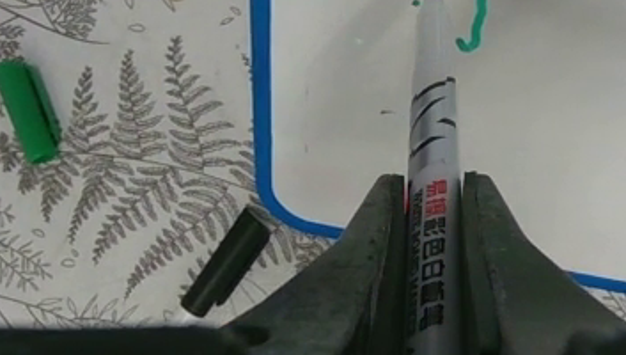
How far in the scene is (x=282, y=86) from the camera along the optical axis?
0.24 metres

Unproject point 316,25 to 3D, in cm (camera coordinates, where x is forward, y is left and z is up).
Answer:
(22.5, -0.1, 4.4)

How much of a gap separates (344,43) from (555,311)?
15.5 cm

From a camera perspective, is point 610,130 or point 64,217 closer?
point 610,130

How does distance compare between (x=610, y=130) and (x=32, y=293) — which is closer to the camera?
(x=610, y=130)

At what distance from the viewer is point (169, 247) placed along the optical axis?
31.1 centimetres

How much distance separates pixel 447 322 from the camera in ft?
0.36

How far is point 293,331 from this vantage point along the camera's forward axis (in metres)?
0.08

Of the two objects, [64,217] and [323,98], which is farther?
[64,217]

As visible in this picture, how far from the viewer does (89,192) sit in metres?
0.32

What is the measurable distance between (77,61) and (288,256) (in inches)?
4.58

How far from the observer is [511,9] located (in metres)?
0.20

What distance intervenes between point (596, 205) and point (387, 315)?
6.49 inches

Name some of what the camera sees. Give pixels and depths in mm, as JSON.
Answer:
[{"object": "green cap", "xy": [29, 110], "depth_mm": 316}, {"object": "grey marker", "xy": [431, 146], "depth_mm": 148}]

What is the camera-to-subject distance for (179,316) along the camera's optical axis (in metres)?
0.31

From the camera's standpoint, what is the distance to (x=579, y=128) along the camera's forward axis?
219 mm

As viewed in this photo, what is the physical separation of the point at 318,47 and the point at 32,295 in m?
0.16

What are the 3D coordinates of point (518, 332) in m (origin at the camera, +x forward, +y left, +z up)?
(0.074, -0.020, -0.015)
